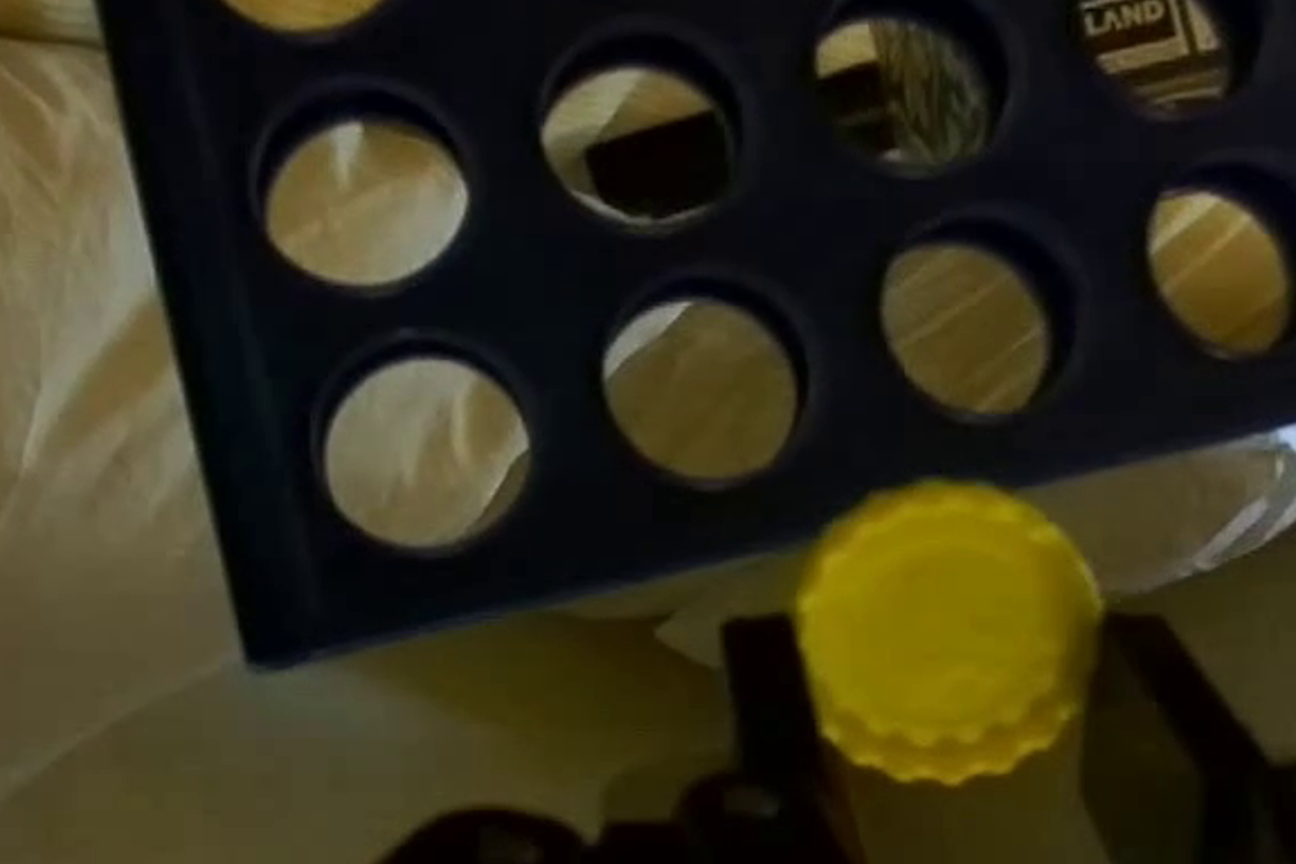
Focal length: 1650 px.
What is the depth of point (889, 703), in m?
0.17
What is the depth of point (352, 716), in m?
1.68
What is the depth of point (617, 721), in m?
1.99
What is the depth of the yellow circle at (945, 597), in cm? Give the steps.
True size ≈ 3.0 cm
Opposite edges: (917, 484), (989, 774)
Apparent size = sqrt((989 - 917)^2 + (774 - 484)^2) = 299 px
Distance from the camera = focal length * true size / apparent size = 1650 * 3.0 / 299 = 16.6 cm
